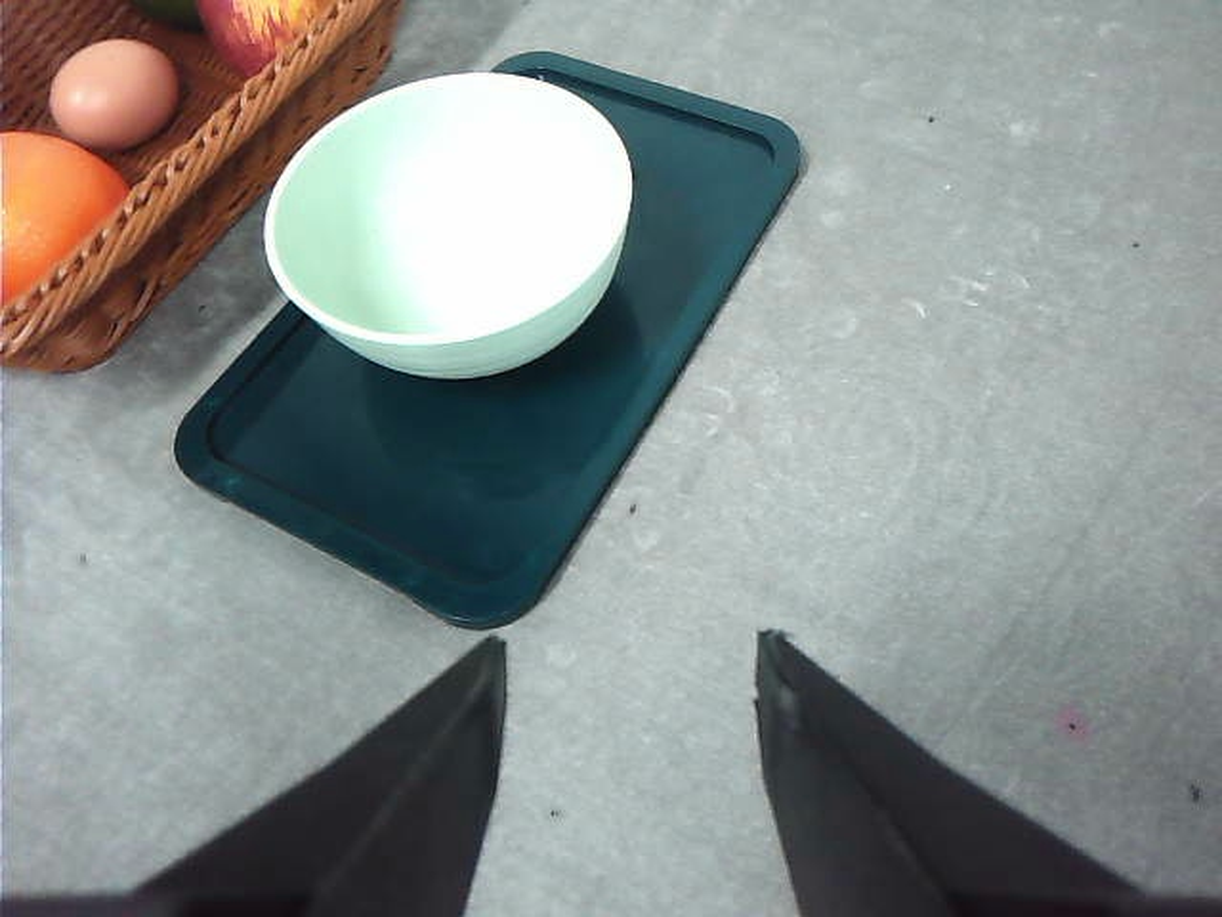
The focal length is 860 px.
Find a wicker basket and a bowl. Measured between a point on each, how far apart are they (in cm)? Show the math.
Wicker basket: pixel (235, 132), depth ~ 34.3 cm
Bowl: pixel (443, 228), depth ~ 36.3 cm
Gap across the image ~ 8.4 cm
Depth gap = 36.3 - 34.3 = 2.0 cm
Distance = sqrt(gap across the image**2 + depth gap**2) = sqrt(8.4**2 + 2.0**2) = 8.6 cm
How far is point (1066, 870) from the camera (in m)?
0.069
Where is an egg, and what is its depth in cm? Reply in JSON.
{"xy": [117, 86], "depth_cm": 38.6}
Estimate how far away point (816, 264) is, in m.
0.367
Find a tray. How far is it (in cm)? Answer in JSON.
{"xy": [455, 491], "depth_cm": 32.0}
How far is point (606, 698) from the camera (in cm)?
28.5
